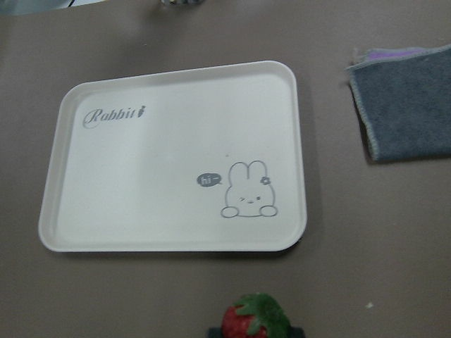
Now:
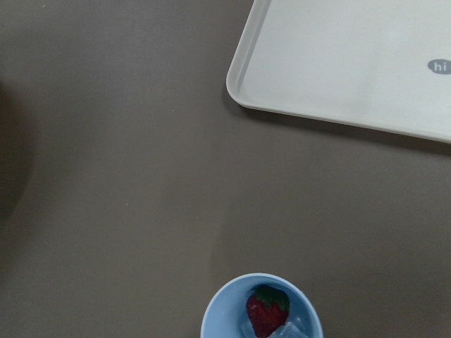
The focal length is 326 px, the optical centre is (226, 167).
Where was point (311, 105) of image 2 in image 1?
[115, 236]
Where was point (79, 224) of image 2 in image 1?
out of view
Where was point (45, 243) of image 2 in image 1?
out of view
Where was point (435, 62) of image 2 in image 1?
[202, 177]
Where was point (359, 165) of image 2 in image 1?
[159, 284]
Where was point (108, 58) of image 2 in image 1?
out of view
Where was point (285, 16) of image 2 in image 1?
[84, 154]
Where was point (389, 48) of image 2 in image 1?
[167, 170]
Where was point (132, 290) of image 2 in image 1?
out of view
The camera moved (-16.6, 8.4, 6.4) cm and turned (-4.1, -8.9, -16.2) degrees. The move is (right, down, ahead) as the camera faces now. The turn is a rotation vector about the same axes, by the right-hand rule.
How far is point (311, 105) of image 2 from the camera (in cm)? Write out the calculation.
In image 1: (115, 236)
Lens distortion: small
Corrected for the turn = (115, 236) rotated by (4.1, 8.9, 16.2) degrees = (159, 185)
Disparity in x = 159 - 311 = -152 px
Pixels from centre = 159 - 226 = -67 px
Depth = (focal length * move right - pixels from centre * move ahead) / disparity = (326 * (-16.6) - (-67) * 6.4) / (-152) = (-5411.6 - (-428.8)) / (-152) = -4982.8 / (-152) = 32.8 cm
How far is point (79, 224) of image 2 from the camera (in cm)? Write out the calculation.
In image 1: out of view, so can't triangulate
Depth ≈ 35.8 cm
